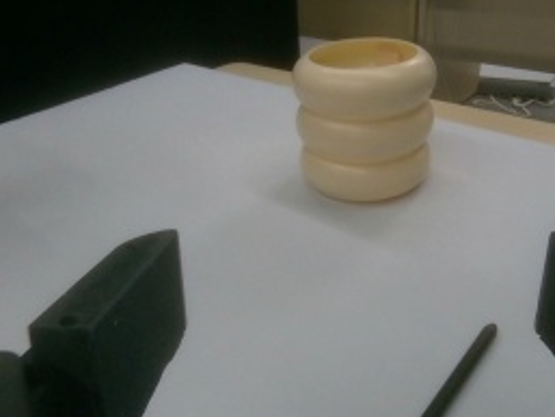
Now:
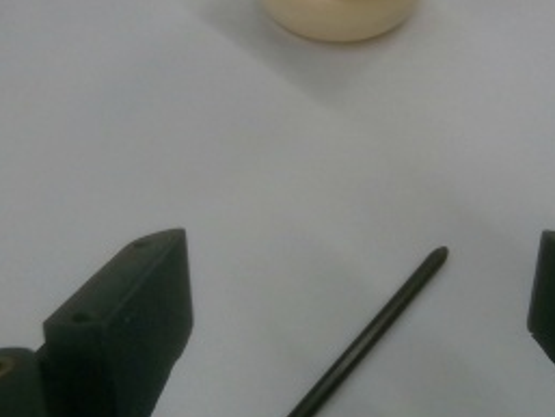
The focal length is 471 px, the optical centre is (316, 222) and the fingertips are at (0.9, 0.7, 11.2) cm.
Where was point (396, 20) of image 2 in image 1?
[415, 182]
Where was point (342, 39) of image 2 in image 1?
[375, 199]
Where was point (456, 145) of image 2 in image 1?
[484, 256]
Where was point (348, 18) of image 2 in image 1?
[377, 181]
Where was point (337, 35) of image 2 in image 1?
[371, 195]
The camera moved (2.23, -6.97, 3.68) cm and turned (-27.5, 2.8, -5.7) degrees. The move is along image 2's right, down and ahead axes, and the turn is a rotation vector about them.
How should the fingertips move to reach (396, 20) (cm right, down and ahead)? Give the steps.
Same point in image 1: (415, 182)
Lens distortion: small
Without the rotation = (415, 182) rotated by (27.5, -2.8, 5.7) degrees = (422, -62)
Disparity in y = -62 − 20 = -82 px
Pixels from centre = -62 − 222 = -284 px
Depth = (focal length × move down − pixels from centre × move ahead) / disparity = (471 × (-6.97) − (-284) × 3.68) / (-82) = (-3282.87 − (-1045.12)) / (-82) = -2237.75 / (-82) = 27.3 cm
Right of the camera = (x − centre x) × depth / focal length = (396 − 316) × 27.3 / 471 = 4.6 cm
Down from the camera = (y − centre y) × depth / focal length = (20 − 222) × 27.3 / 471 = -11.7 cm
Offset = (right, down, depth) − fingertips = (4.6, -11.7, 27.3) − (0.9, 0.7, 11.2) = (3.7, -12.4, 16.1) cm
Between the fingers? no
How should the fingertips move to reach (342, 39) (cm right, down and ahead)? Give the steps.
Same point in image 1: (375, 199)
Lens distortion: small
Without the rotation = (375, 199) rotated by (27.5, -2.8, 5.7) degrees = (373, -46)
Disparity in y = -46 − 39 = -85 px
Pixels from centre = -46 − 222 = -268 px
Depth = (focal length × move down − pixels from centre × move ahead) / disparity = (471 × (-6.97) − (-268) × 3.68) / (-85) = (-3282.87 − (-986.24)) / (-85) = -2296.63 / (-85) = 27.0 cm
Right of the camera = (x − centre x) × depth / focal length = (342 − 316) × 27.0 / 471 = 1.5 cm
Down from the camera = (y − centre y) × depth / focal length = (39 − 222) × 27.0 / 471 = -10.5 cm
Offset = (right, down, depth) − fingertips = (1.5, -10.5, 27.0) − (0.9, 0.7, 11.2) = (0.6, -11.2, 15.8) cm
Between the fingers? no
